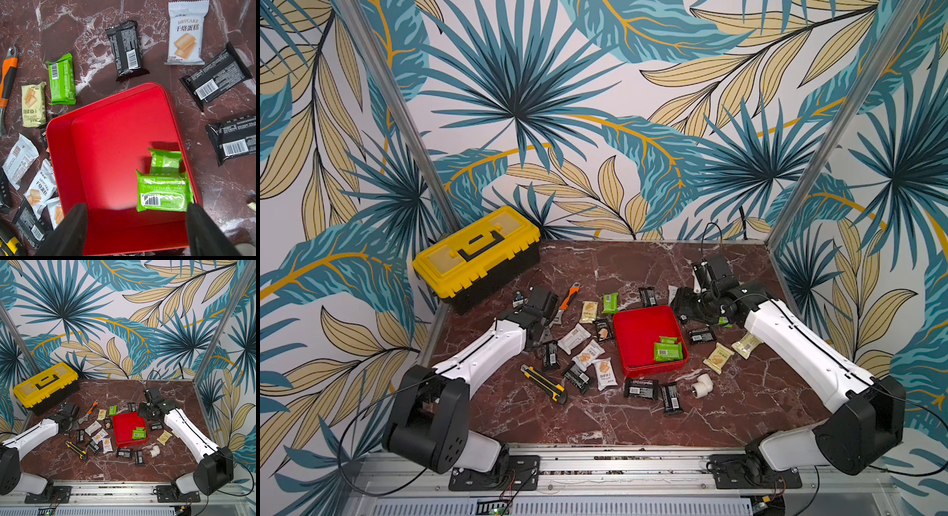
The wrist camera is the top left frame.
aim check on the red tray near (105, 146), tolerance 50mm no
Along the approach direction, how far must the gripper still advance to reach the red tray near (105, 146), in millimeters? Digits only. 176
